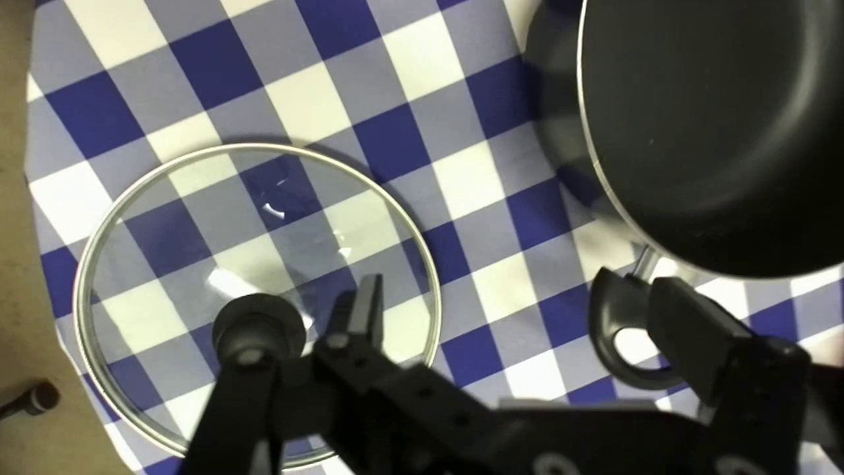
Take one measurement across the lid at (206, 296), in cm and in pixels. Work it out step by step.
Real span ~ 24.8 cm
Edges: (79, 343), (411, 221)
Span in the image = sqrt((411 - 79)**2 + (343 - 221)**2) = 354 px
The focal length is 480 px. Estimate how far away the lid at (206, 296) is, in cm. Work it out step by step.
Distance from the camera = focal length * real span / span in the image = 480 * 24.8 / 354 = 33.6 cm
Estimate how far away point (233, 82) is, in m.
0.308
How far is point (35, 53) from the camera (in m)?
0.293
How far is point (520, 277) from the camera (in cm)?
36.8
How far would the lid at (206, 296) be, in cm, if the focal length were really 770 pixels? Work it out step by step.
Distance from the camera = focal length * real span / span in the image = 770 * 24.8 / 354 = 53.9 cm
